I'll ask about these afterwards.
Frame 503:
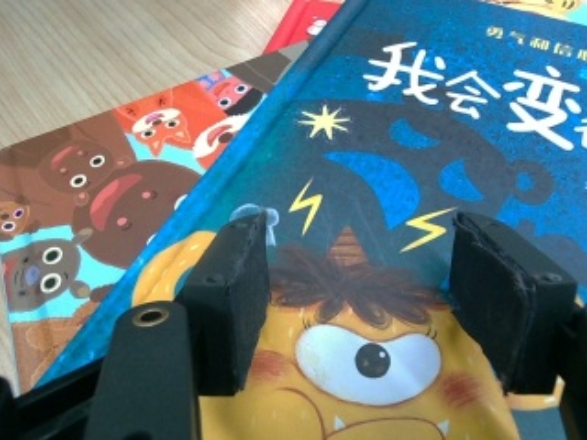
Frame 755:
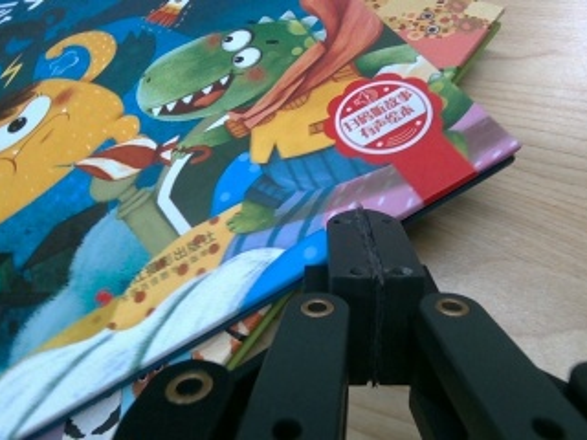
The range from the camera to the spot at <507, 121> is 14.4 cm.
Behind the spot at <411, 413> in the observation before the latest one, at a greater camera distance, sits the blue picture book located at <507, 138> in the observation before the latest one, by 4.0 cm.
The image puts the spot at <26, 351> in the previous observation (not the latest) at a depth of 11.6 cm.
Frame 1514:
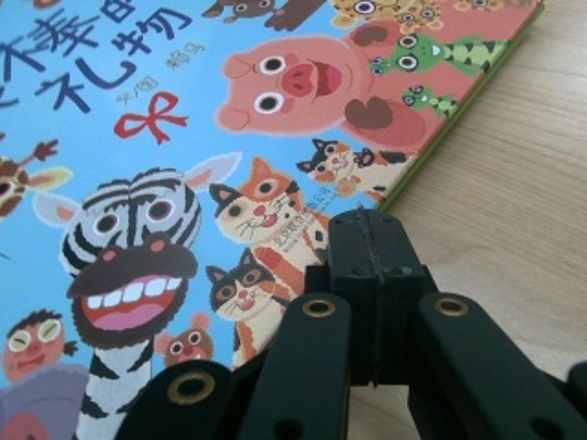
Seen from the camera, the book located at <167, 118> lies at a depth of 14.1 cm.
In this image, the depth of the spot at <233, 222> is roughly 10.7 cm.
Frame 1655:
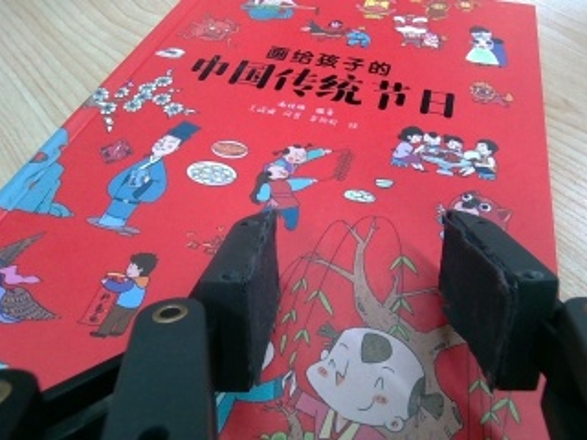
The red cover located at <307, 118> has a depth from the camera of 15.0 cm.
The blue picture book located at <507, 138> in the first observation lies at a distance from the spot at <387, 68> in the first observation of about 5.3 cm.
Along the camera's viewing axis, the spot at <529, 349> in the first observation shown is 6.5 cm out.
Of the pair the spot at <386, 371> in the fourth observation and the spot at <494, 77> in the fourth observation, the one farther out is the spot at <494, 77> in the fourth observation.
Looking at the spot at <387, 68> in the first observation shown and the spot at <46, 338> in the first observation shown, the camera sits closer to the spot at <46, 338> in the first observation shown.
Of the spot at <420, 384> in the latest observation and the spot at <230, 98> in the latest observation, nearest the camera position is the spot at <420, 384> in the latest observation.
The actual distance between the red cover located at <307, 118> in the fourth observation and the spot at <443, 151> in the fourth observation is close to 5.1 cm.
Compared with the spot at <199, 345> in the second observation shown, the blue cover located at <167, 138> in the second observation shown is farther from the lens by 4.1 cm.
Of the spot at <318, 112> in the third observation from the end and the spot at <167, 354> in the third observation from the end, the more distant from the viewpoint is the spot at <318, 112> in the third observation from the end.
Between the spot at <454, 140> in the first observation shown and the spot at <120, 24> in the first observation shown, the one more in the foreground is the spot at <454, 140> in the first observation shown.
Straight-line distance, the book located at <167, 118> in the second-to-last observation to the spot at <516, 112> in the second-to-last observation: 12.3 cm.
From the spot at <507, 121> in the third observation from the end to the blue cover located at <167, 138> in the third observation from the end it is 12.2 cm.
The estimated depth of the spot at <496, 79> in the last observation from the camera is 15.7 cm.
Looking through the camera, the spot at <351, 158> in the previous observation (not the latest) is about 11.4 cm away.
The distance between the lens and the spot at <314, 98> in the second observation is 12.7 cm.
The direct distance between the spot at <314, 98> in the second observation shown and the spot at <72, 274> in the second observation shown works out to 8.5 cm.
